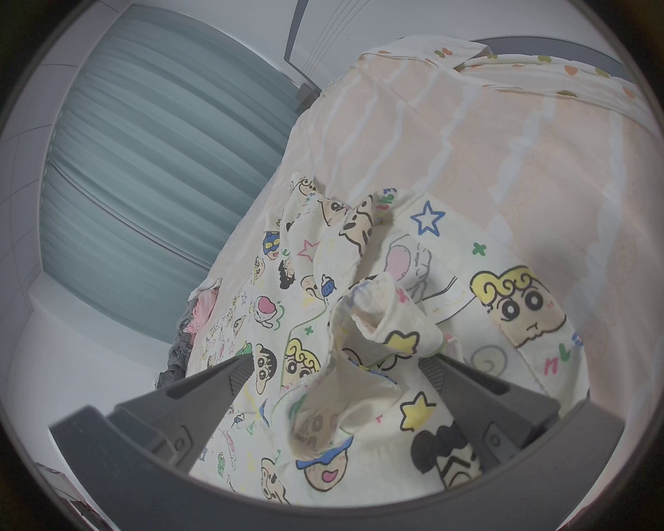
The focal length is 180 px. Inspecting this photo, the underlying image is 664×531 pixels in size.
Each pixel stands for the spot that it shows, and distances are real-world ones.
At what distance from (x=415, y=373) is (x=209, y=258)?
1.863 metres

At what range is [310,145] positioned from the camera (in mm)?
331

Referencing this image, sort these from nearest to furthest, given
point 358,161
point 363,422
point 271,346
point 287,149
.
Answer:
point 363,422
point 271,346
point 358,161
point 287,149

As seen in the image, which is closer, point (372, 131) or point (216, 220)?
point (372, 131)

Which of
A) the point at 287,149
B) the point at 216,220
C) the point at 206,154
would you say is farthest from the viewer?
the point at 216,220

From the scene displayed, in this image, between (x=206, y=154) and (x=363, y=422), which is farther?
(x=206, y=154)

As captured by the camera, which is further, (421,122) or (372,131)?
(372,131)

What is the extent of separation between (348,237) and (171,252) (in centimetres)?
192.7

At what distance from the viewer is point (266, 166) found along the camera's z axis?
1.272 m

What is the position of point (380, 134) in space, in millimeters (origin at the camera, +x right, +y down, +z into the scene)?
(61, -163, 188)

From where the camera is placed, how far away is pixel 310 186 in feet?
0.852

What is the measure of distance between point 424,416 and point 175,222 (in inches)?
73.39

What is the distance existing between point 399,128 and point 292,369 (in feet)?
0.869

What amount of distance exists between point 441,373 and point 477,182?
0.122 metres

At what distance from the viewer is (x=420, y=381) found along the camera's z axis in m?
0.080

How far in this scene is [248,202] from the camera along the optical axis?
1.374 metres

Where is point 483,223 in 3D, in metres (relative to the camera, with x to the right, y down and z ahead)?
(0.090, -0.025, 0.085)

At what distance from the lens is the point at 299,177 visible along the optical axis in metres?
0.268

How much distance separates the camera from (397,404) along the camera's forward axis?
3.13 inches

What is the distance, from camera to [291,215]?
260 mm

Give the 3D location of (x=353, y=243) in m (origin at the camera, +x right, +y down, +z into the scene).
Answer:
(0.016, -0.016, 0.126)

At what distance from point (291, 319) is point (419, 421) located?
0.501ft

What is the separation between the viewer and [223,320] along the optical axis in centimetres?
37.4
